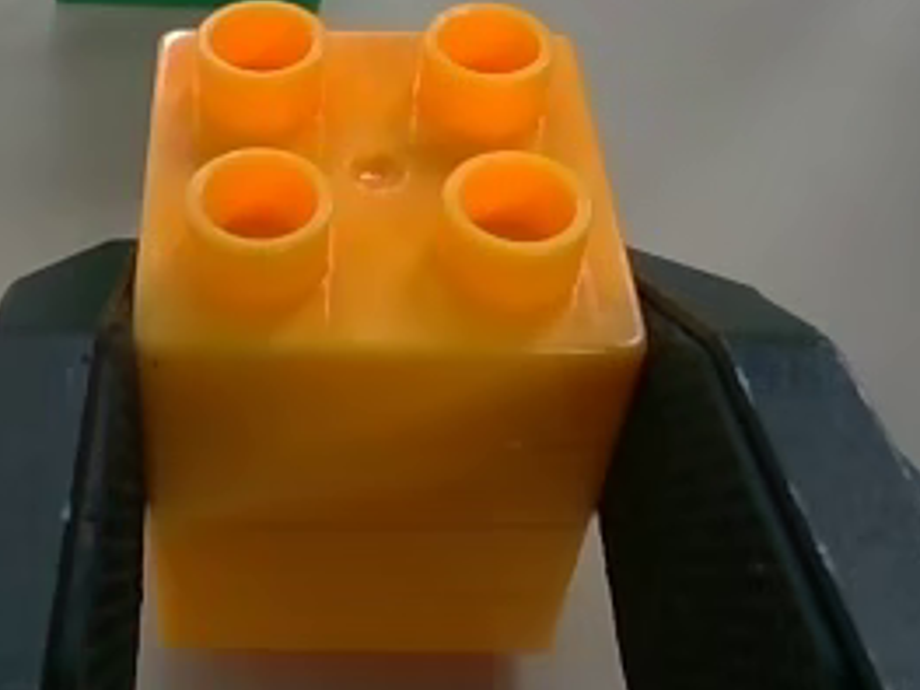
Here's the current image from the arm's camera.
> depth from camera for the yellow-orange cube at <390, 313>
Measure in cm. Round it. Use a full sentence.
The scene depth at the yellow-orange cube at <390, 313> is 8 cm.
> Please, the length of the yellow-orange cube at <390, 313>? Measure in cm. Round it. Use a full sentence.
From one end to the other, the yellow-orange cube at <390, 313> is roughly 4 cm.
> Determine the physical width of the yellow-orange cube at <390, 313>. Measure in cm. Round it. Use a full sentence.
The breadth of the yellow-orange cube at <390, 313> is about 3 cm.
